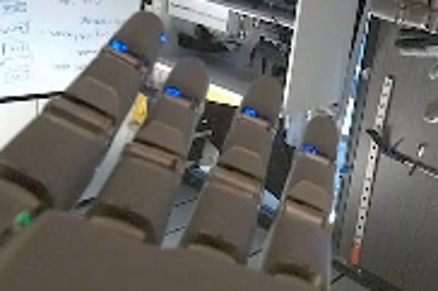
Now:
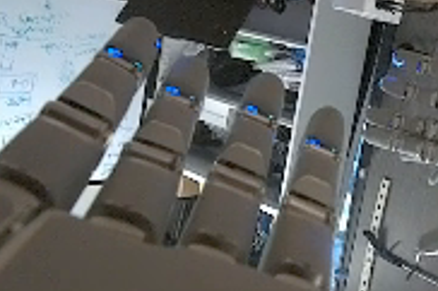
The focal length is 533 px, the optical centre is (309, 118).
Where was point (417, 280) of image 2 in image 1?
[420, 175]
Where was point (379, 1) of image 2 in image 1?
out of view
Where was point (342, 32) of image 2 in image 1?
out of view
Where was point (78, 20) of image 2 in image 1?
out of view
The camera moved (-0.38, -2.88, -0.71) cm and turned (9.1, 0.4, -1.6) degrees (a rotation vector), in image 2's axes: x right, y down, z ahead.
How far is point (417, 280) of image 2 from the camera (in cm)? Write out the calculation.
In image 1: (420, 175)
Lens distortion: small, but non-square pixels can throw off triangulation
Depth ~ 214.3 cm
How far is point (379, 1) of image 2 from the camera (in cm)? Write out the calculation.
In image 1: out of view, so can't triangulate
Depth ~ 93.1 cm
